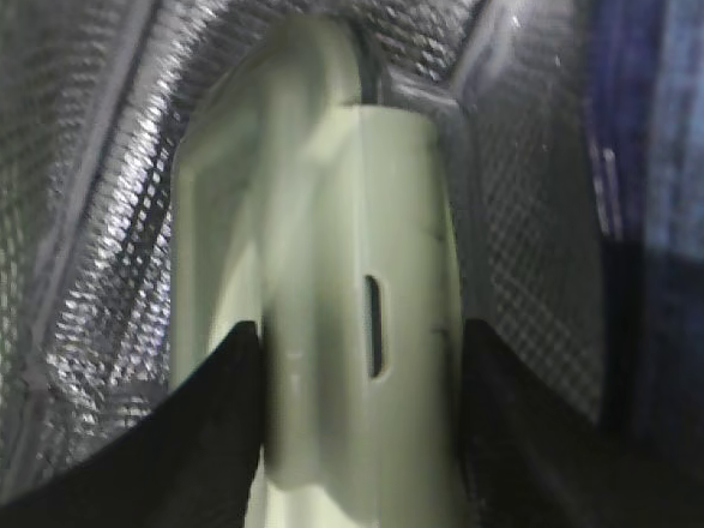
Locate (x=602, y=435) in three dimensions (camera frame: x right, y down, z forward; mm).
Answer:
(33, 23, 79)

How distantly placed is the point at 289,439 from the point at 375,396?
0.059 ft

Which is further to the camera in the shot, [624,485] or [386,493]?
[386,493]

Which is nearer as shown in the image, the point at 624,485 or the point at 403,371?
the point at 624,485

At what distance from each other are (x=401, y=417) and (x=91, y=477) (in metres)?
0.046

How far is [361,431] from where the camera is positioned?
0.095m

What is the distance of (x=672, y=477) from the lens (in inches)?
2.72

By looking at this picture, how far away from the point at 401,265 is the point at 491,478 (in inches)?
1.41

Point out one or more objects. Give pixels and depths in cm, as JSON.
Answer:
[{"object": "pale green lunch box", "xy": [338, 282], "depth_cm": 9.5}]

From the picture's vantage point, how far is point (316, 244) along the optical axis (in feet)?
0.317

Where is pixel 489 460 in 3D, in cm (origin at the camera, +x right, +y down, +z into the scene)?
(2.2, 3.1, 9.4)

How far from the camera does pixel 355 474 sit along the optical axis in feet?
0.313

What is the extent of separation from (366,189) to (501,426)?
4.1 cm

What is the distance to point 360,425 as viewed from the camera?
95mm

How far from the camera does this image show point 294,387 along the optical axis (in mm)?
100

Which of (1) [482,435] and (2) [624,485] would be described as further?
(1) [482,435]

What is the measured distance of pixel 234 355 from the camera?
10.1 cm

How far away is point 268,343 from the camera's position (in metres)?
0.106
